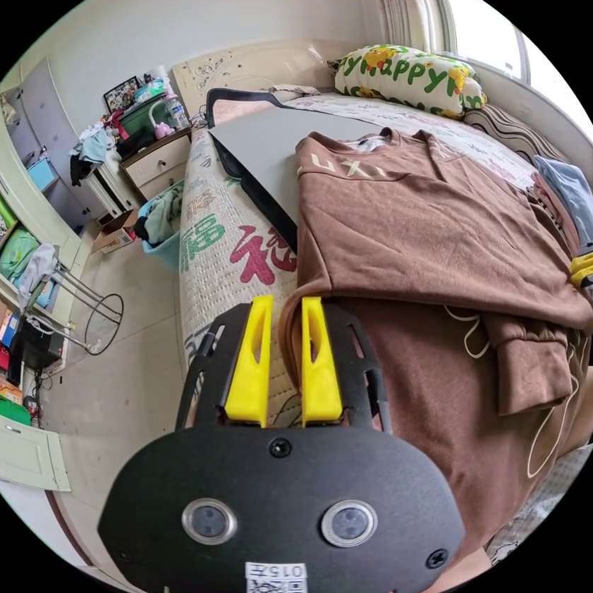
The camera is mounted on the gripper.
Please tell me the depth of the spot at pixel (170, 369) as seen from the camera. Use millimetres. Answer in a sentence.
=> From where the picture was taken, the spot at pixel (170, 369) is about 667 mm away.
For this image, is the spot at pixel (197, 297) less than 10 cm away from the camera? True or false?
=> False
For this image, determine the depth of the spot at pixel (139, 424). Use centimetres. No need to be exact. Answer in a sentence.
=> The camera sees the spot at pixel (139, 424) at a depth of 56 cm.
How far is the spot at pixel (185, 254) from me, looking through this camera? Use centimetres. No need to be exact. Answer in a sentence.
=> The spot at pixel (185, 254) is at a depth of 28 cm.
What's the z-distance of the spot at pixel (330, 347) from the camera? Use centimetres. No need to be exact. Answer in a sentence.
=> The estimated depth of the spot at pixel (330, 347) from the camera is 9 cm.
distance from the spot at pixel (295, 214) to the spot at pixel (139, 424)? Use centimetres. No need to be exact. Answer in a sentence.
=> The vector from the spot at pixel (295, 214) to the spot at pixel (139, 424) has a length of 97 cm.
